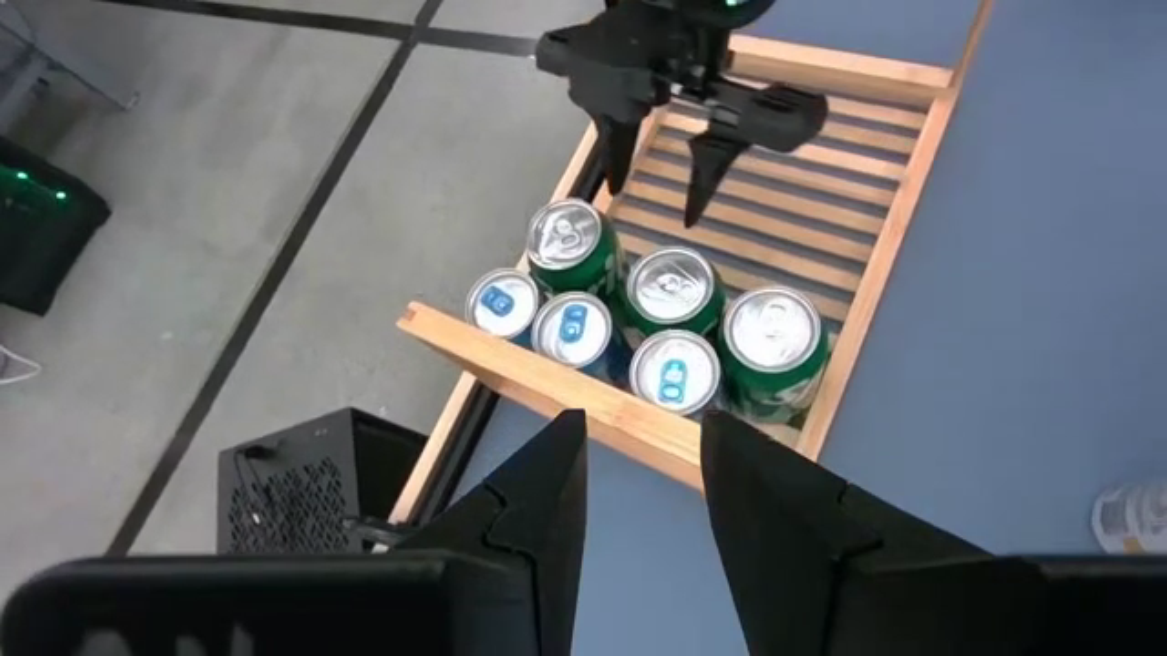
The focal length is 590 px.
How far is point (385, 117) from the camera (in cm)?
189.6
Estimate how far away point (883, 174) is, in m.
0.484
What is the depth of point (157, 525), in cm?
155.1
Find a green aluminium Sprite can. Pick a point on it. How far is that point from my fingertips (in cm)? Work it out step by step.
Where the fingertips would meet: pixel (643, 437), depth ≈ 11.0 cm
Green aluminium Sprite can: pixel (772, 345), depth ≈ 33.9 cm
Forward = object depth − fingertip depth = 33.9 − 11.0 = 22.9 cm
Right of the fingertips ≈ 9.5 cm
Down from the fingertips ≈ -1.2 cm
Total distance = √(forward² + right² + down²) = √(22.9² + 9.5² + (-1.2)²) = 24.8 cm
